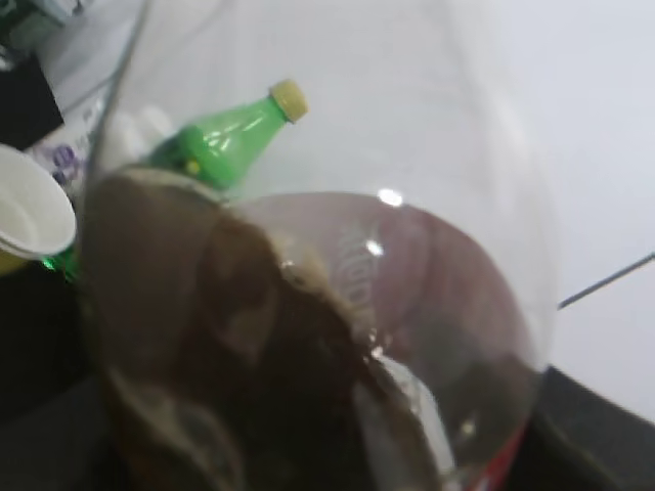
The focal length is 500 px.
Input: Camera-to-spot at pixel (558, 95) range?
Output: 38.0 centimetres
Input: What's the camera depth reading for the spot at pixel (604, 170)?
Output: 36.8 centimetres
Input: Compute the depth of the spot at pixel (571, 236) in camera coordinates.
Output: 37.3 centimetres
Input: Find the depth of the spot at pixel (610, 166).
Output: 36.7 centimetres
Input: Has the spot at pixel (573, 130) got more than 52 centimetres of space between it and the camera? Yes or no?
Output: No
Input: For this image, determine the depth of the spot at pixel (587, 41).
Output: 37.6 centimetres
